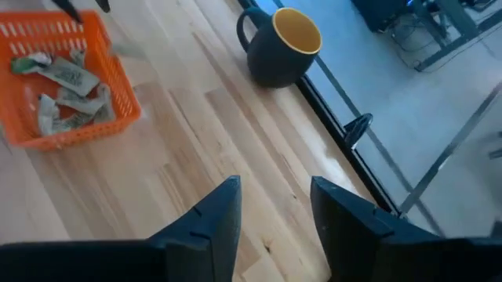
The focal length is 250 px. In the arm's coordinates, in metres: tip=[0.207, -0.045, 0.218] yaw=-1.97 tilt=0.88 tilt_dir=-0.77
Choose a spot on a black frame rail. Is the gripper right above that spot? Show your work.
Black frame rail: at (344, 134)
Where the gripper would land: (184, 233)
Gap right in the image ~ 0.265 m
Gap up in the image ~ 0.181 m
Image right, in the arm's axes = (cos(yaw), sin(yaw)) = (cos(-1.97), sin(-1.97)) = (-0.389, -0.921)
Image up, in the arm's axes = (-sin(yaw), cos(yaw)) = (0.921, -0.389)
Move = gap right * image right + gap up * image up = 0.265 * (-0.389, -0.921) + 0.181 * (0.921, -0.389) = (0.064, -0.314) m
New position = tip + move = (0.207, -0.045) + (0.064, -0.314) = (0.271, -0.359) m
Length of the move = sqrt(0.064**2 + (-0.314)**2) = 0.320 m
Lined up (within 0.02 m)? 0.320 >= 0.02, so no
